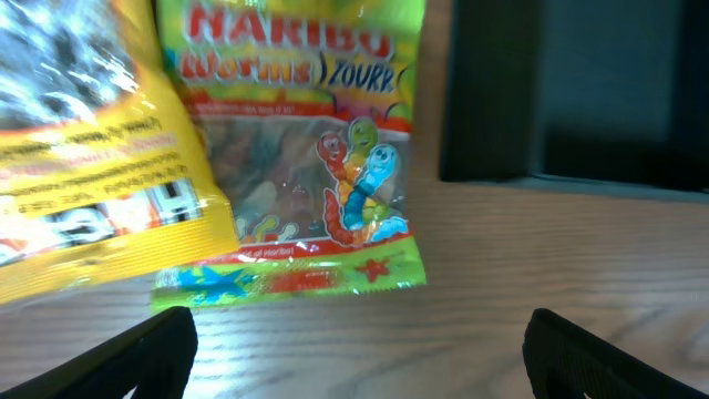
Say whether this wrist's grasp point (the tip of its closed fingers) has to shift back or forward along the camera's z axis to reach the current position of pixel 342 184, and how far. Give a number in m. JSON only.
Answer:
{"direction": "forward", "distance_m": 0.094}

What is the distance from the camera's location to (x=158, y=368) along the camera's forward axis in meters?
0.080

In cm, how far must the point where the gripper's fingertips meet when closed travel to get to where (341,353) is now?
14.0

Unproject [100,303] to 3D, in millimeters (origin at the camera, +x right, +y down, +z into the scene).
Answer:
(-134, 54, 185)

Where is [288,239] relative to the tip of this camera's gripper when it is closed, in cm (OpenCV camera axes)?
(-3.4, -1.3, 8.9)

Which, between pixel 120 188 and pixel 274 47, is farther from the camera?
pixel 274 47

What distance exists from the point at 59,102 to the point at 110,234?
5.8 centimetres

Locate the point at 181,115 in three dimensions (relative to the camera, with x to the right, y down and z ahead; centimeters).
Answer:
(-8.2, -3.9, 16.5)

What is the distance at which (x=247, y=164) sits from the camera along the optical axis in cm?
18.2

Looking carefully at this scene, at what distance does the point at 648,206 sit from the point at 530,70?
0.198 m

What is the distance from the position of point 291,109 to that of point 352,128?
0.109 feet

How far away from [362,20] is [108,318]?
210 mm

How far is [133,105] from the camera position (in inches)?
6.13

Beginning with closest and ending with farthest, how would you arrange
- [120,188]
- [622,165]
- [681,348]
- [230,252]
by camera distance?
1. [120,188]
2. [230,252]
3. [622,165]
4. [681,348]

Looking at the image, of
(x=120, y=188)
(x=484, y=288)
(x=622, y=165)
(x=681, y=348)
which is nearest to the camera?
(x=120, y=188)

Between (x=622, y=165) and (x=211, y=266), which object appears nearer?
(x=211, y=266)

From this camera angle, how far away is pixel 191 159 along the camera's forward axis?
0.542 feet

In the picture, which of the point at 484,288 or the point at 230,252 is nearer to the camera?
the point at 230,252

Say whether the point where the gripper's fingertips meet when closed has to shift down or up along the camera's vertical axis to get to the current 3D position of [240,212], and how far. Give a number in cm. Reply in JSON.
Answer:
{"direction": "up", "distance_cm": 2.8}

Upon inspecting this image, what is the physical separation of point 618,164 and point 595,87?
61 millimetres

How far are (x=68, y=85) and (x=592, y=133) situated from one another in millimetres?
313

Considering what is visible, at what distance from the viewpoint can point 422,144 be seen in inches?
9.03

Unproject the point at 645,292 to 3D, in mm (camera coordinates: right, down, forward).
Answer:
(232, 74, 287)

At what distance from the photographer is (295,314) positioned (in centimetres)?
21.3

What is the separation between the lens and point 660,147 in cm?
27.9

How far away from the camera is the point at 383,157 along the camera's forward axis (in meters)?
0.197

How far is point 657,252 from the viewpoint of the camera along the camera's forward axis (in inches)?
11.38
